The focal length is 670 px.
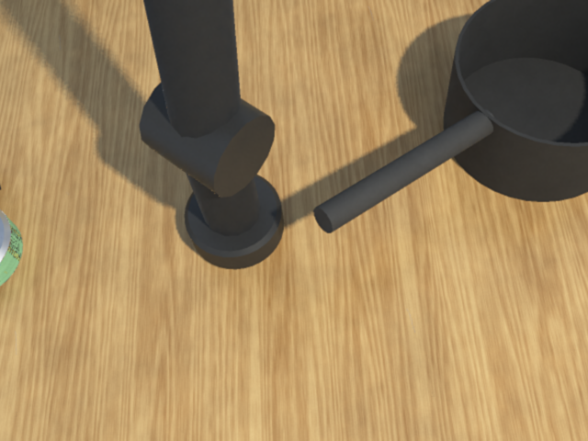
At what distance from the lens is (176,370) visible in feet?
1.85

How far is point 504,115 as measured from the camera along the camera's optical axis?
2.145 feet

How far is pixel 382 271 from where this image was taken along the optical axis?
23.37 inches

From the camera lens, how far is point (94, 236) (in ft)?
2.06

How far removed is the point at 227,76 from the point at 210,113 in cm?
2.8

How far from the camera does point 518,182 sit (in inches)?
23.31

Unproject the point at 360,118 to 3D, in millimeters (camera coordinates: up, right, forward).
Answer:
(101, 65, 668)

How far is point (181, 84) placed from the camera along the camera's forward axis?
16.08 inches

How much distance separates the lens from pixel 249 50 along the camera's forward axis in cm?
71.7

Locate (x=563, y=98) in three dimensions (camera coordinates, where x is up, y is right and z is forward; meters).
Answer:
(0.117, 0.258, 0.658)

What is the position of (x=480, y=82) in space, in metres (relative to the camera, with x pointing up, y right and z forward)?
(0.136, 0.184, 0.673)

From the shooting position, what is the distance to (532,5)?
623 millimetres

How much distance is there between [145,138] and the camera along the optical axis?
479mm
